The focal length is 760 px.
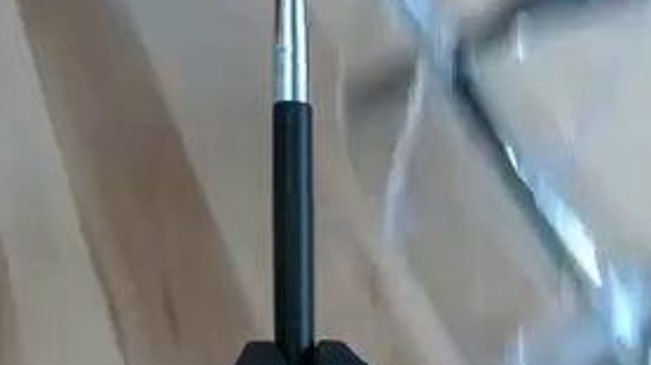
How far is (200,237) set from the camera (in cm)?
25.5

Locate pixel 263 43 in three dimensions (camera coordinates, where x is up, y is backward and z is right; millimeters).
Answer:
(56, -312, -26)

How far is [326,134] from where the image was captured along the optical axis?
28.6 centimetres

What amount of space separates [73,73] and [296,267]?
21.4cm

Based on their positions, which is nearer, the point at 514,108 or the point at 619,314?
the point at 619,314

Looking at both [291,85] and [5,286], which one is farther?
[5,286]

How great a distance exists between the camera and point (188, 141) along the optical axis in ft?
0.916

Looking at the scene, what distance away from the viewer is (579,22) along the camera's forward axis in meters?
0.334

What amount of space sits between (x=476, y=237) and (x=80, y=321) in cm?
13.4

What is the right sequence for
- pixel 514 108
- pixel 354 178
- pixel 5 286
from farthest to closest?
pixel 514 108 → pixel 354 178 → pixel 5 286

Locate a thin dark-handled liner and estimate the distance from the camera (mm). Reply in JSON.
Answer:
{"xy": [286, 125], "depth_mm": 117}

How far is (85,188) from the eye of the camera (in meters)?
0.262

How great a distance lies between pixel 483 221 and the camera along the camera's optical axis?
0.883 feet

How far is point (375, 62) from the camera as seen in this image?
0.311m

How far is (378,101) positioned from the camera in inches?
11.73

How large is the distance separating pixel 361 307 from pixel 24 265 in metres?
0.112

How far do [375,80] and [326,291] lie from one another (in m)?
0.096

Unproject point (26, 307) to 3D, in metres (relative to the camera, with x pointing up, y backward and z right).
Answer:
(-0.040, -0.233, -0.096)
